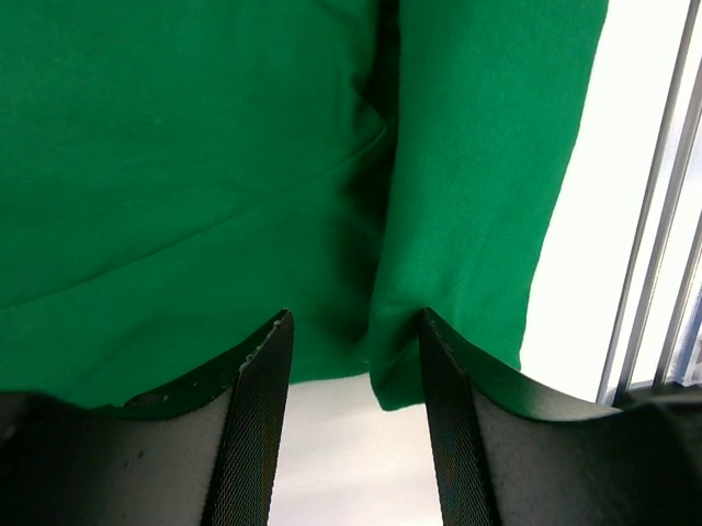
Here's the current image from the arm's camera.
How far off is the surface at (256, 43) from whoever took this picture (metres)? About 0.142 m.
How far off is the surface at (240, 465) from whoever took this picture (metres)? About 0.085 m.
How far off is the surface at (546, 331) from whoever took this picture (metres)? About 0.226 m.
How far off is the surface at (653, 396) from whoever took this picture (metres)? About 0.252 m.
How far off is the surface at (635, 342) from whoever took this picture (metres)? About 0.250 m.
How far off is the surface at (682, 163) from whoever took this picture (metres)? About 0.220 m.
